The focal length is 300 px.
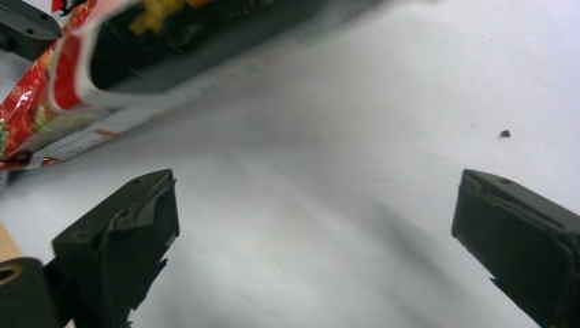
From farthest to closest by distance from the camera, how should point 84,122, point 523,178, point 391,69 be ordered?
1. point 391,69
2. point 523,178
3. point 84,122

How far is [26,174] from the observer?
0.514 feet

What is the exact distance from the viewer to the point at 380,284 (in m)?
0.126

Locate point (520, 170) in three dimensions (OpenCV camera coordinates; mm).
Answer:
(111, 3, 142)

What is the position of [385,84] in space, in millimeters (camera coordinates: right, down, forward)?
(54, -45, 165)

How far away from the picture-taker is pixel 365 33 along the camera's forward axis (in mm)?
179

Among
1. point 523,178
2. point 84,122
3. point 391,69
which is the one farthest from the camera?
point 391,69

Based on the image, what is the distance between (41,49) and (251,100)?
0.110m

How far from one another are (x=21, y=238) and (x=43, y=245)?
0.51 inches

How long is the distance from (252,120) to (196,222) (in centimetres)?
5.9

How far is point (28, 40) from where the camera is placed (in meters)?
0.148

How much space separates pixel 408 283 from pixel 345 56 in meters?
0.125

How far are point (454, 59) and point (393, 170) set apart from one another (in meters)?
0.082

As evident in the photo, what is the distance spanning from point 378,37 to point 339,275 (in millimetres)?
138

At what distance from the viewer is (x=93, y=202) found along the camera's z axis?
14.7 centimetres

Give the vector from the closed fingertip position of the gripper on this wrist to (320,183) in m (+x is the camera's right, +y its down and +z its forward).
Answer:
(0.007, 0.001, 0.033)

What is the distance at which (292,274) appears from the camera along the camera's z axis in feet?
0.427

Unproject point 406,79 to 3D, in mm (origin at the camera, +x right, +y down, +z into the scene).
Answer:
(67, -48, 167)

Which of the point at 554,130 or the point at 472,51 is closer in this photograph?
the point at 554,130

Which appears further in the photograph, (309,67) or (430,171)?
(309,67)

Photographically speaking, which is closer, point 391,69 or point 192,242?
point 192,242

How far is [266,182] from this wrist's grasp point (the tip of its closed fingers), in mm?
39

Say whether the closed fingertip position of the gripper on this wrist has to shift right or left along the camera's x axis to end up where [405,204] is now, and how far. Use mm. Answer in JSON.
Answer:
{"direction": "right", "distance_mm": 46}

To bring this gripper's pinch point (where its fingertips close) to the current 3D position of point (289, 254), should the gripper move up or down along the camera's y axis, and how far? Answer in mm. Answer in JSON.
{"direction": "down", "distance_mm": 32}

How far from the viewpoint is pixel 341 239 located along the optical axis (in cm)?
13.5

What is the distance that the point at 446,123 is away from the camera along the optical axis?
0.155 metres

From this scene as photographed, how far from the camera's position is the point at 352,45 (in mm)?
176
